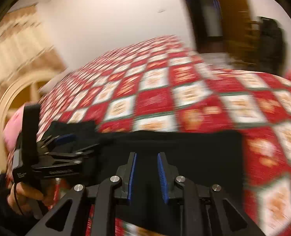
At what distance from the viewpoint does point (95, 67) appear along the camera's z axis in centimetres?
91.9

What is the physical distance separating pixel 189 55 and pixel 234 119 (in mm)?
426

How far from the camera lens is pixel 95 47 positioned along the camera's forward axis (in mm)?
1877

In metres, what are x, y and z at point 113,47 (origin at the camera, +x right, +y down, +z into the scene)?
(-0.588, -1.340, 1.920)

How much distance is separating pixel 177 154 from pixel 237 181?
9.3 cm

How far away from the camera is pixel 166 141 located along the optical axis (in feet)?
0.58

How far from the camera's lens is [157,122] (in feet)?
0.78

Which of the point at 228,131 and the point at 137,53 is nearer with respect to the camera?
the point at 228,131

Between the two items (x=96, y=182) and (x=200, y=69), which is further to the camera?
(x=200, y=69)

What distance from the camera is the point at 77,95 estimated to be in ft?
1.79

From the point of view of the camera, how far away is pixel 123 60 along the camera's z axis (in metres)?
0.73

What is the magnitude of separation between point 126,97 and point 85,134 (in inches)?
6.23

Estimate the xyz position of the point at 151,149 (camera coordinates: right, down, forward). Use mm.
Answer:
(8, 47, 172)

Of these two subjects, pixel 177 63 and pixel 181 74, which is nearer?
pixel 181 74

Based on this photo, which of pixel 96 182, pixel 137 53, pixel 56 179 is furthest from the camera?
pixel 137 53

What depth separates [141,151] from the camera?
17.2 centimetres

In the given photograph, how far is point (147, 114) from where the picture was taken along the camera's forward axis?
0.26m

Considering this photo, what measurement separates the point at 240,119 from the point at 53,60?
2.49 meters

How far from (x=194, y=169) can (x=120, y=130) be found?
175 mm

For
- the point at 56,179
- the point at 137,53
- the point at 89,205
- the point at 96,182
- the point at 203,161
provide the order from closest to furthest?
the point at 89,205, the point at 203,161, the point at 96,182, the point at 56,179, the point at 137,53

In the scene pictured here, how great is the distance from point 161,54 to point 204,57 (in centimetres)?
185.9

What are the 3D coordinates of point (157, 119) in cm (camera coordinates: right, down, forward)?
(2.4, 0.3, 24.3)

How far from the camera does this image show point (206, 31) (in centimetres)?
263.3
